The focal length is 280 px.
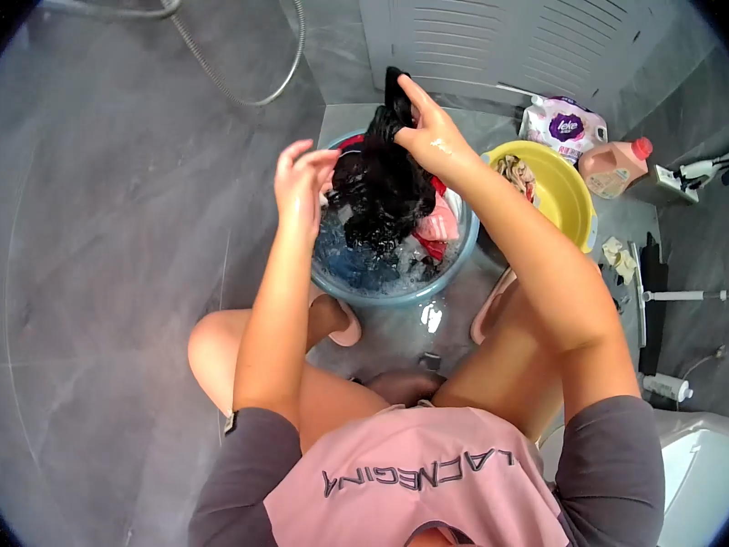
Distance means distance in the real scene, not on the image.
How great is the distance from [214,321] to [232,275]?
0.156 meters

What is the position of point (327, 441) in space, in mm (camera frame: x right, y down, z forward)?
(-42, 186, 271)

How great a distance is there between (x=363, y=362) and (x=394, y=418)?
1.424 ft

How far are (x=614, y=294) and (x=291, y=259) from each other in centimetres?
94.4

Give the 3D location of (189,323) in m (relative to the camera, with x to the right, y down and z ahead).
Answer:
(-0.279, 0.077, 0.380)

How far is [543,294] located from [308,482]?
0.292 meters

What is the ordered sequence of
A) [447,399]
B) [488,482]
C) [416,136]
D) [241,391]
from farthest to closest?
[447,399] > [241,391] > [416,136] > [488,482]

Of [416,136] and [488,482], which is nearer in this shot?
[488,482]

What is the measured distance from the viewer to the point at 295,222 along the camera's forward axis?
0.344 meters

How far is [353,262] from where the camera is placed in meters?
0.666

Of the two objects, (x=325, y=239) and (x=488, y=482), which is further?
(x=325, y=239)

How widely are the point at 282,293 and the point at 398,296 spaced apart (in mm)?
354

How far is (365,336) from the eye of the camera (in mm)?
778

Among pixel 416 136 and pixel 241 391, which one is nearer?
pixel 416 136

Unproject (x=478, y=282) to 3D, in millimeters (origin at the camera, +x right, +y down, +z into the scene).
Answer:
(319, 24, 746)

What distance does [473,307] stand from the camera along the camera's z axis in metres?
0.740

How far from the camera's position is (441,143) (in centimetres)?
24.6

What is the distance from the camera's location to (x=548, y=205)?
2.350 ft

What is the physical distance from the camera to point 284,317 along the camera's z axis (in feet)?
1.084

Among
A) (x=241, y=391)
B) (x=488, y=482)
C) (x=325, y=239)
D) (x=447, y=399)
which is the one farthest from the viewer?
(x=325, y=239)

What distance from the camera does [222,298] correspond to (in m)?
0.469

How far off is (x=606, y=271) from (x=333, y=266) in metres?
0.891

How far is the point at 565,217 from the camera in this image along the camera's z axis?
0.687 m
